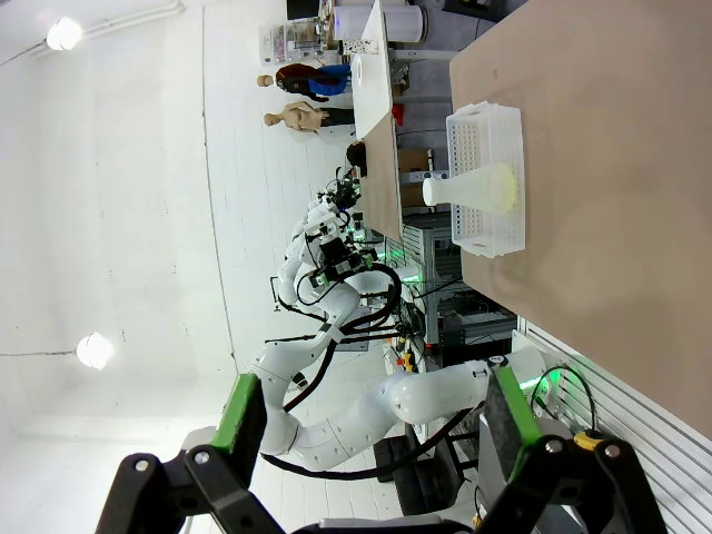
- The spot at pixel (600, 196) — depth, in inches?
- 19.3 in
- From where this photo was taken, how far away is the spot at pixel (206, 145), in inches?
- 174.0 in
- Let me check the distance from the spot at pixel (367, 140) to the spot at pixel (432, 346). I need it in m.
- 1.192 m
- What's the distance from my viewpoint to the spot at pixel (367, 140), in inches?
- 86.3 in
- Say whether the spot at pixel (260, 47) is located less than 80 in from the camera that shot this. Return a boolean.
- false
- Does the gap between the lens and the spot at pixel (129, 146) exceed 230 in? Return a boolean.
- false
